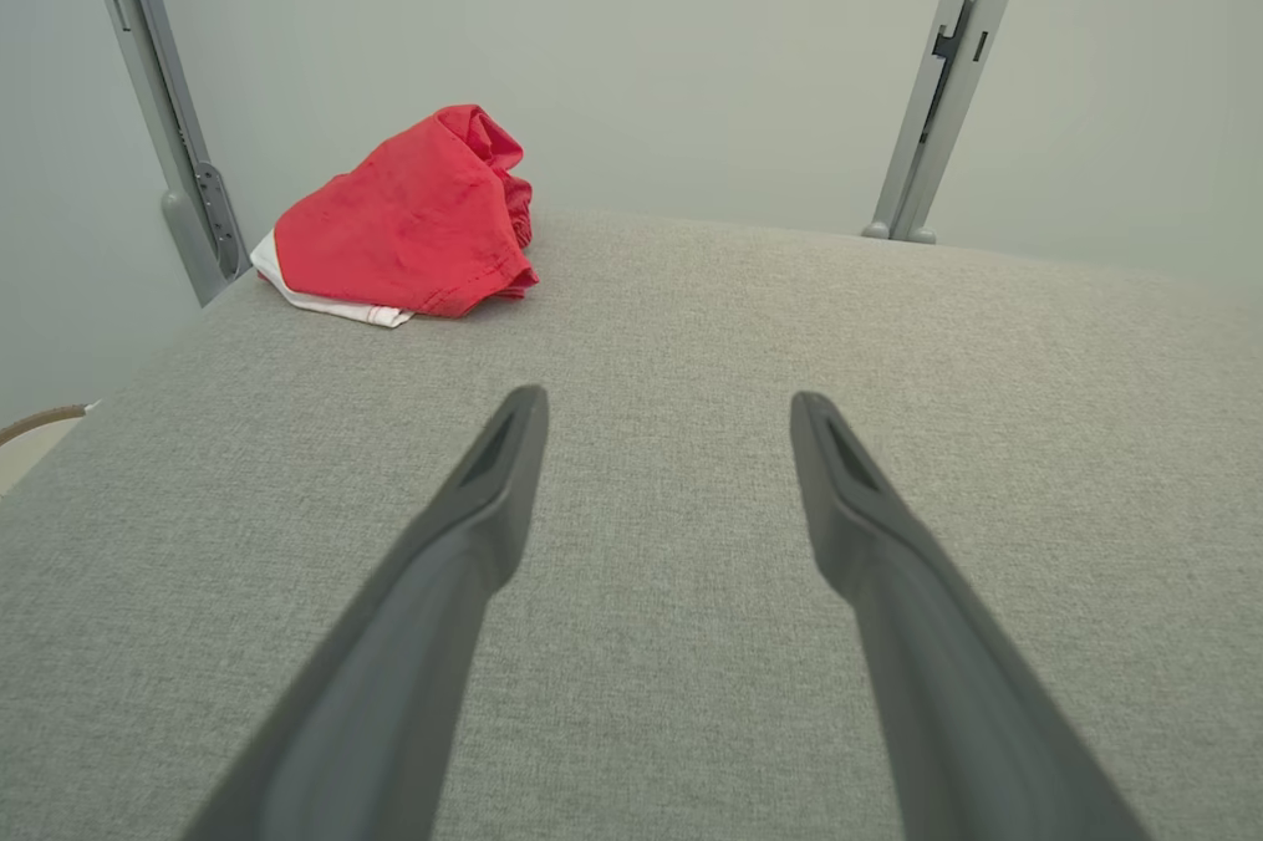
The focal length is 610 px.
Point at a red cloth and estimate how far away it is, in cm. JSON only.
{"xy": [405, 238], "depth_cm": 36.7}
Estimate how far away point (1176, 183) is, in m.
0.825
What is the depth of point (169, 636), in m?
0.212
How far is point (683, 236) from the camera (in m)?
0.487
